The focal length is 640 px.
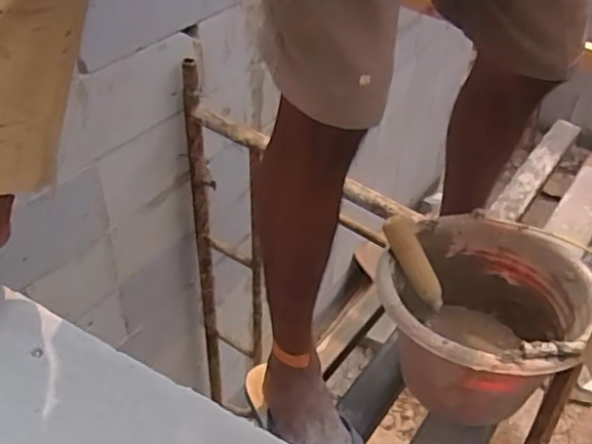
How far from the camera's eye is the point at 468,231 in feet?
3.237

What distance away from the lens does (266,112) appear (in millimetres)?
2101

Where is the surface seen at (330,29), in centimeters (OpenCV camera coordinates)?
(2.9, -16.1, 53.4)

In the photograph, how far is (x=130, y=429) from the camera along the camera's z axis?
51.5cm

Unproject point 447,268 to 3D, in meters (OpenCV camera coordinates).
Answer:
(0.246, 0.075, 1.032)

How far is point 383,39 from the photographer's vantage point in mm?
548

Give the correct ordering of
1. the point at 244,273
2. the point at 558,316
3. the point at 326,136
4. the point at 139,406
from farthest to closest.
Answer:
1. the point at 244,273
2. the point at 558,316
3. the point at 326,136
4. the point at 139,406

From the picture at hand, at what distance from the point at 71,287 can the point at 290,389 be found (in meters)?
0.922

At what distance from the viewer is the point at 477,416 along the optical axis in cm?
81.8

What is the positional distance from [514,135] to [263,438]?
573 mm

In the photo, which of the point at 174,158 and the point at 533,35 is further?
the point at 174,158

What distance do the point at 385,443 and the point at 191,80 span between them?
39.87 inches

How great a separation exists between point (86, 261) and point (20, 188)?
3.775 ft

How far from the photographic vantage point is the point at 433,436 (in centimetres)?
87.5

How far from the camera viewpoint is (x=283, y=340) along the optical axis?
828 mm

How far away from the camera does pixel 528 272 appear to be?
0.969 metres

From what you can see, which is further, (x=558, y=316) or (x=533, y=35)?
(x=558, y=316)

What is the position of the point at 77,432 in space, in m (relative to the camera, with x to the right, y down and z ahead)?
(-0.174, 0.167, 0.516)

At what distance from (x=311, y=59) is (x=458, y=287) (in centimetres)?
60.5

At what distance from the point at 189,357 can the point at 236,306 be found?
0.260 metres

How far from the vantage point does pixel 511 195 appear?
57.30 inches

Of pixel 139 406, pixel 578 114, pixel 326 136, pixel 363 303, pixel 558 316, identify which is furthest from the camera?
pixel 578 114

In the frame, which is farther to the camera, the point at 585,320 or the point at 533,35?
the point at 585,320
